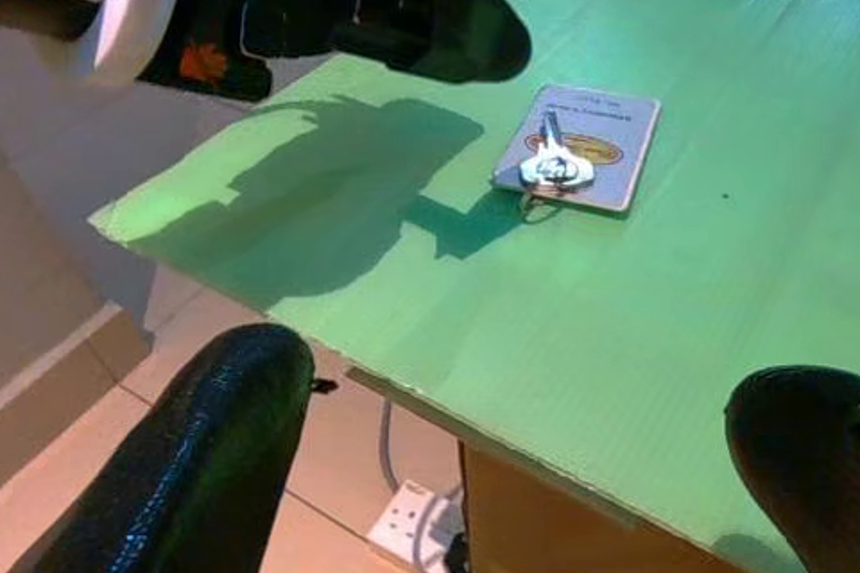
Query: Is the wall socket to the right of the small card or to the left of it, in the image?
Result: Left
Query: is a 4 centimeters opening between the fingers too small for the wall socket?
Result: Yes
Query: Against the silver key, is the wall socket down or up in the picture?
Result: Down
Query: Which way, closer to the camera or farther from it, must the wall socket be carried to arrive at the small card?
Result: Closer
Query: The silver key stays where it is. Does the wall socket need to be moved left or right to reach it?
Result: Right
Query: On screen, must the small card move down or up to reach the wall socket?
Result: Down
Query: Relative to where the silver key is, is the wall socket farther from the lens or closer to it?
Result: Farther
